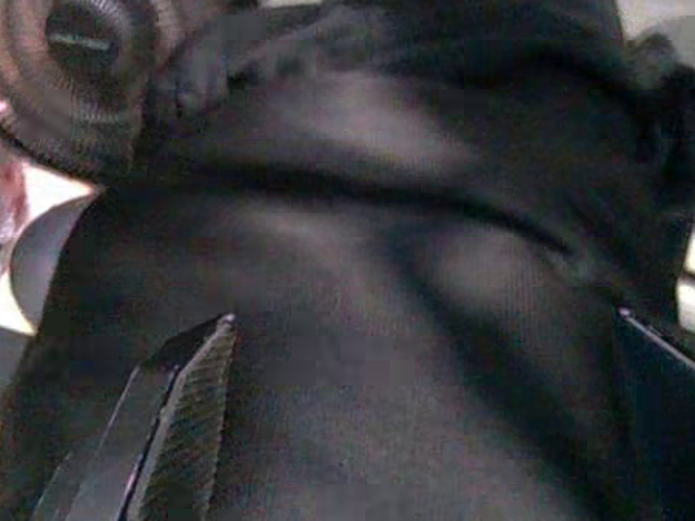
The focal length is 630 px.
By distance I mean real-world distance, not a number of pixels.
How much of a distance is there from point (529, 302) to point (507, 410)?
2.0cm

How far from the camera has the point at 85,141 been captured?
784mm

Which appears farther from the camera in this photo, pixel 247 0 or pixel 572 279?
pixel 247 0

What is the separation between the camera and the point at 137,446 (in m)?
0.076

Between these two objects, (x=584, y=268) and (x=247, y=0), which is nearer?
(x=584, y=268)

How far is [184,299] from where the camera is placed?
121mm

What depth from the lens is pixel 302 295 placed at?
0.118 metres

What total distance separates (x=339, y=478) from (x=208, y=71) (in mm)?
121

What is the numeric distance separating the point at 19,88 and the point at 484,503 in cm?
80.7

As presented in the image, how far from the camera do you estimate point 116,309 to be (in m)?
0.124

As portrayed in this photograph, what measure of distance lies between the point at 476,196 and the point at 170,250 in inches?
2.54

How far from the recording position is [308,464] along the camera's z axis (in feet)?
0.343

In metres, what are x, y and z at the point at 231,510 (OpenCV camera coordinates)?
(-0.018, 0.039, 0.097)

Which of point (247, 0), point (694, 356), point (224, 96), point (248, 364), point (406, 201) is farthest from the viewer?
point (247, 0)

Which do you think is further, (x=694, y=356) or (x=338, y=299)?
(x=338, y=299)

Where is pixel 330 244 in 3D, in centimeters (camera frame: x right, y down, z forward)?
(-0.3, -0.3, 12.5)

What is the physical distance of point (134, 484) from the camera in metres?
0.071

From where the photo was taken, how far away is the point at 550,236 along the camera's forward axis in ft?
0.415

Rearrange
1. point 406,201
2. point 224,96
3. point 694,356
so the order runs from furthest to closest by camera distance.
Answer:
point 224,96 > point 406,201 > point 694,356

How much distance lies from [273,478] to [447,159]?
0.262 feet

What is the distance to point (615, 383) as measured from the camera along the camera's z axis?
0.109m

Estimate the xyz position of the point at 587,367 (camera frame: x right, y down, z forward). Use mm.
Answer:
(43, 19, 110)

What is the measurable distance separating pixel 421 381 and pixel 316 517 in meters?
0.030
